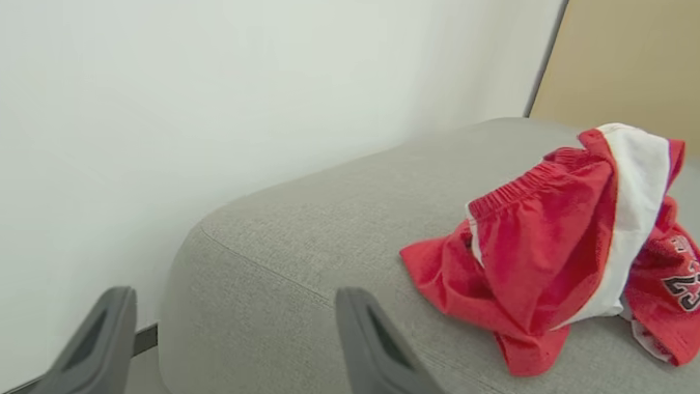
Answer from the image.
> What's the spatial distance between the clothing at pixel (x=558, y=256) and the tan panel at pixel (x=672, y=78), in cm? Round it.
185 cm
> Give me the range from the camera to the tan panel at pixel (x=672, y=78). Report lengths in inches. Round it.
76 in
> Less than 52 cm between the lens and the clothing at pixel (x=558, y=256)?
yes
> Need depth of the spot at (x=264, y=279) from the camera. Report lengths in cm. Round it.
50 cm
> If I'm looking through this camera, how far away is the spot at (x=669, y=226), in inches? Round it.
18 in
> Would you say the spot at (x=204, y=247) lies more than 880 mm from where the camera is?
no
